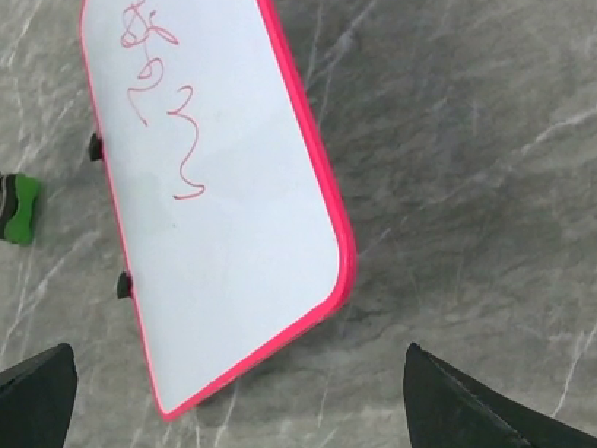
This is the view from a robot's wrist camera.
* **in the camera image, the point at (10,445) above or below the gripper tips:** below
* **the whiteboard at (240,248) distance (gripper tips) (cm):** 17.0
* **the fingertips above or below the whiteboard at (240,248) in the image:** below
